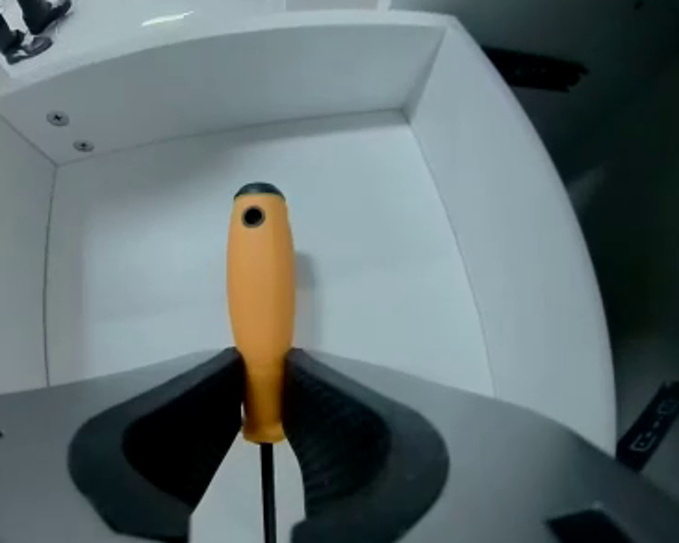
Prompt: Point to the open white drawer, then give the depth in inches.
Response: [143, 278], 6 inches

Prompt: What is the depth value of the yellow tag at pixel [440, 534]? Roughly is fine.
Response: no yellow tag in view

Prompt: Looking at this photo, what's the depth of the surface at [269, 360]? Roughly is fine.
Response: roughly 4 inches

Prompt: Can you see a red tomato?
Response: no

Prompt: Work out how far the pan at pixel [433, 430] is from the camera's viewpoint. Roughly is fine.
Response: no pan visible

Prompt: Is the surface at [184, 241] less than 10 inches from the camera?
Response: yes

Prompt: Camera distance of the screwdriver at pixel [258, 293]? Roughly is fine.
Response: roughly 4 inches

